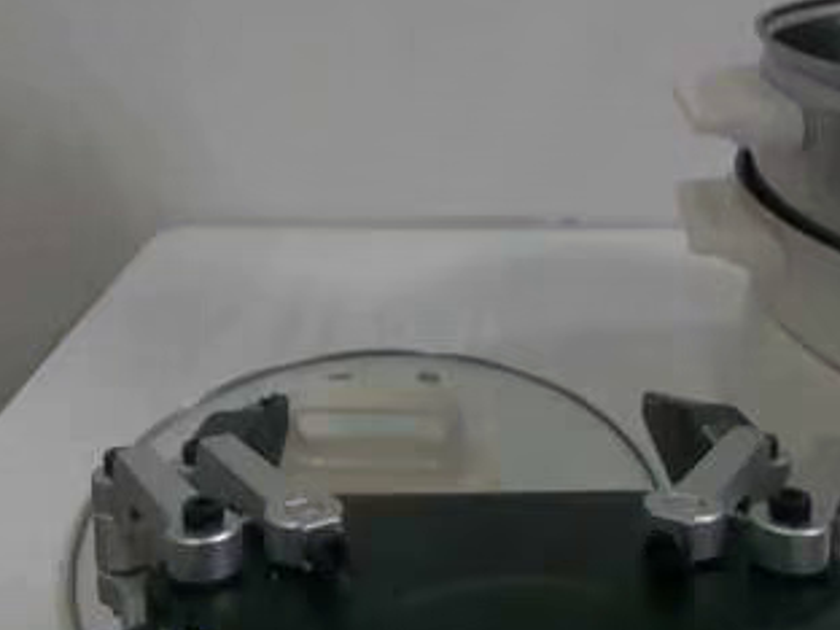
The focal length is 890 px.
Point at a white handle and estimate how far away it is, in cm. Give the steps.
Pixel: (733, 106)
Opposite edges: (687, 115), (794, 103)
Apparent size = sqrt((794 - 687)^2 + (115 - 103)^2) = 108 px
True size ≈ 4.4 cm
Distance from the camera = focal length * true size / apparent size = 890 * 4.4 / 108 = 36.3 cm
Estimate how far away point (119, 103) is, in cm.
75.8
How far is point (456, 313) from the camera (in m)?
0.623
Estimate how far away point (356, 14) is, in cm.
71.5
